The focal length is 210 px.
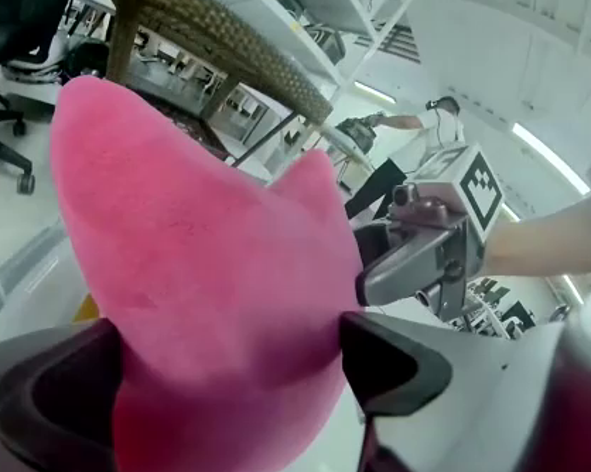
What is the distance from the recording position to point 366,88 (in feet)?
15.885

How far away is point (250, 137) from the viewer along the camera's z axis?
1.874 metres

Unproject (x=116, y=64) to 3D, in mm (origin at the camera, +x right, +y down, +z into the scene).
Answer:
(-326, -339, 239)

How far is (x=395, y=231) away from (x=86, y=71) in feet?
3.993

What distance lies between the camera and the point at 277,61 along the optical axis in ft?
1.211

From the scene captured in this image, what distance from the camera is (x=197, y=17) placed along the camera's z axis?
0.221m

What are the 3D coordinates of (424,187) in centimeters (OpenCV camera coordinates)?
(13.6, -4.7, 21.5)

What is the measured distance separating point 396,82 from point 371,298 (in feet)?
19.078

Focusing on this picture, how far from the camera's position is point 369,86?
15.665 feet

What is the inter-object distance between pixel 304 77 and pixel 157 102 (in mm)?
599

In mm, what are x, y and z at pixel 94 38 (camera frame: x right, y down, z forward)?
(-891, -959, 461)

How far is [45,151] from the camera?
1.352ft

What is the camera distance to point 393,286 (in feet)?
0.467

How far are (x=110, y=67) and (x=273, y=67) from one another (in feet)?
1.129

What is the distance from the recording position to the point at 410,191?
0.223 meters

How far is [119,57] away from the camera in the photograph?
0.231 m
